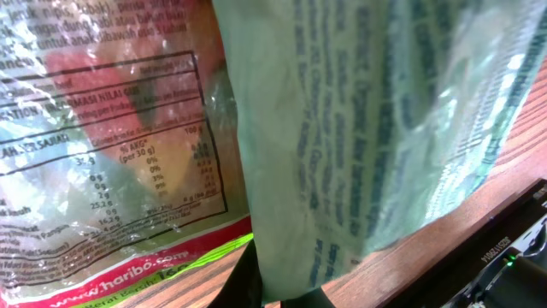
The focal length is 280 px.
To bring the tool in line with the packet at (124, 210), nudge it left.
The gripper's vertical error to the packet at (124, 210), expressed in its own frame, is 0.033 m up.
